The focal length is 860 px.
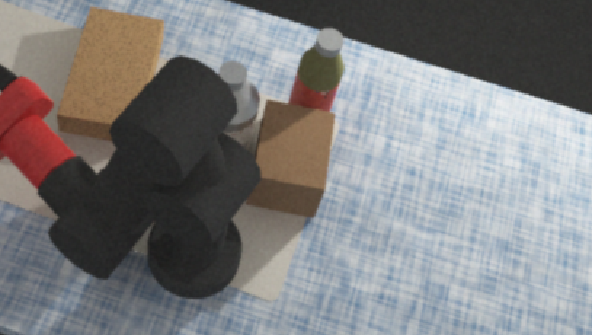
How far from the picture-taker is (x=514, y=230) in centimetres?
105.1

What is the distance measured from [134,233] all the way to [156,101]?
198 millimetres

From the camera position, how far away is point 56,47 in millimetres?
1075

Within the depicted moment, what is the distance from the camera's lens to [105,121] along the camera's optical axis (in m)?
0.990

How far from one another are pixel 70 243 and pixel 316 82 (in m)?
0.326

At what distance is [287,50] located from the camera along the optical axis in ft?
3.715

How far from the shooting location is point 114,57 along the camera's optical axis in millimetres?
1036

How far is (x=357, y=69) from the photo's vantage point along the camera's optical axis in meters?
1.135

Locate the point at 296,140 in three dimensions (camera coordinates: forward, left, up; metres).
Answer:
(0.980, 0.000, 0.030)

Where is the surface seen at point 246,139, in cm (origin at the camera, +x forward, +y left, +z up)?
(97.5, 5.6, 3.2)

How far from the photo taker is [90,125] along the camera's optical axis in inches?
39.19

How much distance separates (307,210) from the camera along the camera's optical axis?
0.999m

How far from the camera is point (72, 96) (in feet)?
3.278

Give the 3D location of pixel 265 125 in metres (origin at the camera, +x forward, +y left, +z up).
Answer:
(0.984, 0.035, 0.047)
